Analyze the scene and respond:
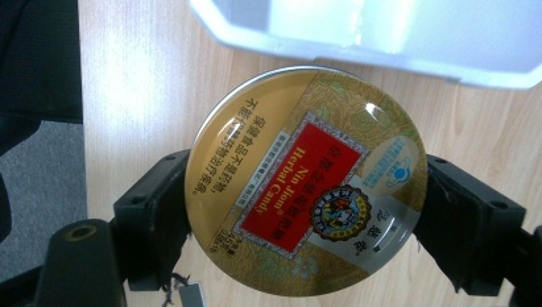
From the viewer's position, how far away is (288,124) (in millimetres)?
64

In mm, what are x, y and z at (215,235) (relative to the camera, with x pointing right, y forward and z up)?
(-14, 71, -20)

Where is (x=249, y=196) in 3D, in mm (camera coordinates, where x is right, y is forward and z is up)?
(-5, 68, -10)

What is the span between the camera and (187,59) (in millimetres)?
228

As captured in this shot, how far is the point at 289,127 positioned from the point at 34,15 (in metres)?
0.282

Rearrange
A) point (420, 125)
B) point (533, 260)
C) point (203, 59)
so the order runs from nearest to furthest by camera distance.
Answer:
point (533, 260) < point (203, 59) < point (420, 125)

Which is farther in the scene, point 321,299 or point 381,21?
point 321,299

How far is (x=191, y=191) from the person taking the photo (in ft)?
0.227

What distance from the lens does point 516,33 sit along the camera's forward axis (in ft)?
0.870

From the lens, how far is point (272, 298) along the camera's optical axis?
31.5cm

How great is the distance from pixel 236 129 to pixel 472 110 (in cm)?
30.4

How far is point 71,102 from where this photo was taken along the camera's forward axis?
10.87 inches

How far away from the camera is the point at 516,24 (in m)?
0.263

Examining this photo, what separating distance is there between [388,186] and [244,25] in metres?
0.198

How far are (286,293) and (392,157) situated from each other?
0.045 m

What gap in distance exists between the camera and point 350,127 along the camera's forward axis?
0.213ft

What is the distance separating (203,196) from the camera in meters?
0.069

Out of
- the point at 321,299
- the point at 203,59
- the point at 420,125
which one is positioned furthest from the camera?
the point at 321,299

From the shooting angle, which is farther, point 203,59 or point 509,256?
point 203,59

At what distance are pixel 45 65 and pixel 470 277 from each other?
0.330 m

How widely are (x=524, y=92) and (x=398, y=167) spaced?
319mm

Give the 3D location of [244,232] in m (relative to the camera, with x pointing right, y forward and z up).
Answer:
(-0.007, 0.071, -0.020)

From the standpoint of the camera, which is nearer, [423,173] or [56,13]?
[423,173]
